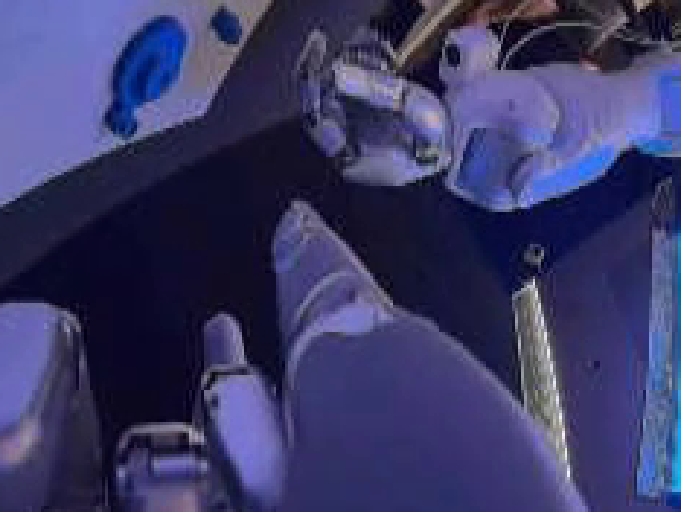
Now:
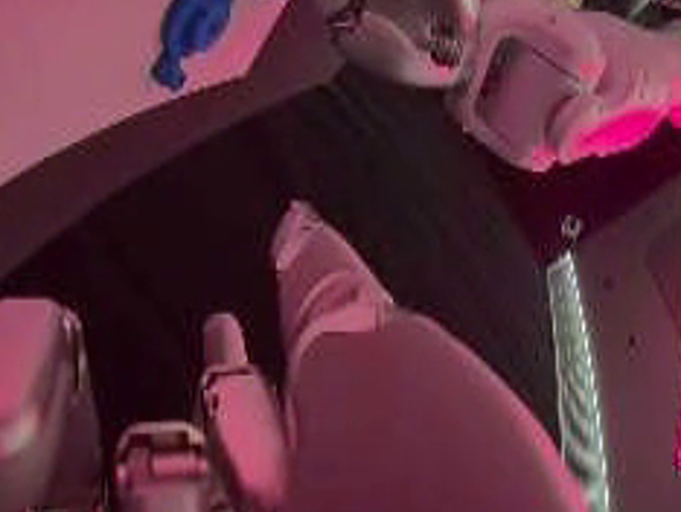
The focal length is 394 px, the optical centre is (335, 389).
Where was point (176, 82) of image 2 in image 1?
[129, 129]
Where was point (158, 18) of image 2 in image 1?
[108, 71]
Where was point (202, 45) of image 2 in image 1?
[154, 92]
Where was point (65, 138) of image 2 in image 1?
[18, 189]
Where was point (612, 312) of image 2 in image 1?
[575, 337]
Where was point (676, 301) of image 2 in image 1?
[638, 323]
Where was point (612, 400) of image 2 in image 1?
[575, 421]
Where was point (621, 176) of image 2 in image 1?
[583, 205]
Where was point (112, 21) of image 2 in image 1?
[61, 77]
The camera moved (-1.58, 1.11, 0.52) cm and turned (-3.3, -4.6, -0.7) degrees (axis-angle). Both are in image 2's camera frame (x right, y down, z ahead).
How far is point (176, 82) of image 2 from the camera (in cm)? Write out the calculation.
Same point in image 1: (129, 129)
Lens distortion: too large to triangulate
Depth ~ 24.2 cm
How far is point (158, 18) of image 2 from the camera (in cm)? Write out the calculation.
Same point in image 1: (108, 71)
Lens distortion: too large to triangulate
Depth ~ 19.5 cm
